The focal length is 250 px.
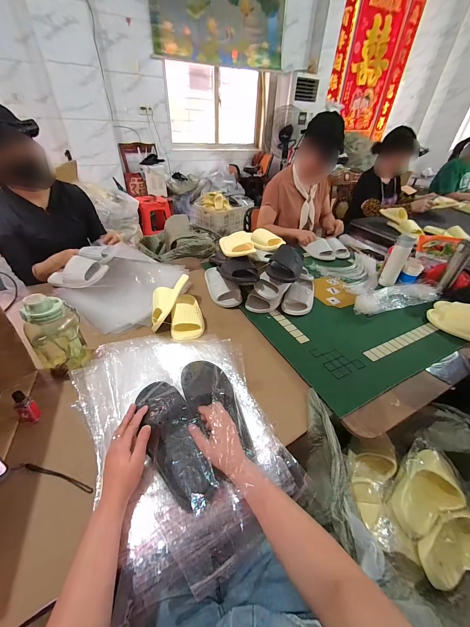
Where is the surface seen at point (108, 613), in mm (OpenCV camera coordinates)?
(-164, 390, 320)

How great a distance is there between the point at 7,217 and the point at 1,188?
0.326ft

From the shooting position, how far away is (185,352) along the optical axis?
68.1 centimetres

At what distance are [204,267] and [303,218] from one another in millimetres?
703

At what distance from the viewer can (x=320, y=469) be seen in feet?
1.894

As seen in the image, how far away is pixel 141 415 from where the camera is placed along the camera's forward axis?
495 mm

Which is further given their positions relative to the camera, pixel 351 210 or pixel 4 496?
pixel 351 210

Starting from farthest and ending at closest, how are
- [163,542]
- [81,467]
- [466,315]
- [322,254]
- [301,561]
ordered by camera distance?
[322,254] > [466,315] > [81,467] > [163,542] > [301,561]

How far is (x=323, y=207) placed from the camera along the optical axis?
156.4cm

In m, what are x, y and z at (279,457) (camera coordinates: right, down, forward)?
(0.092, 0.297, 0.506)

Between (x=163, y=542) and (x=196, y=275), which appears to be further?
(x=196, y=275)

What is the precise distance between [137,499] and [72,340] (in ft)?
1.230

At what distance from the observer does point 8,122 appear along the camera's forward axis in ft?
2.680

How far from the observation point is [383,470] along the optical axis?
60.7 cm

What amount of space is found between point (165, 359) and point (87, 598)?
1.397 feet

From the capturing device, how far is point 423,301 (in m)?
1.002

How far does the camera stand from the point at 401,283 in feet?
3.553

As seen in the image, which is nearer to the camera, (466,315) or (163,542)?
(163,542)

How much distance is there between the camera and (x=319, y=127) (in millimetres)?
1229

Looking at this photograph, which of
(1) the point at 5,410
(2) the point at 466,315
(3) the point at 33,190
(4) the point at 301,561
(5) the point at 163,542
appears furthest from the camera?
(3) the point at 33,190

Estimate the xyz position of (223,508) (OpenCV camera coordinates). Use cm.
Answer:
(-2.0, 34.5, 43.4)

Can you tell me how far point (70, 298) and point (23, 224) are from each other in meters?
0.385

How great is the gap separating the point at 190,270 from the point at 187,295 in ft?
0.766
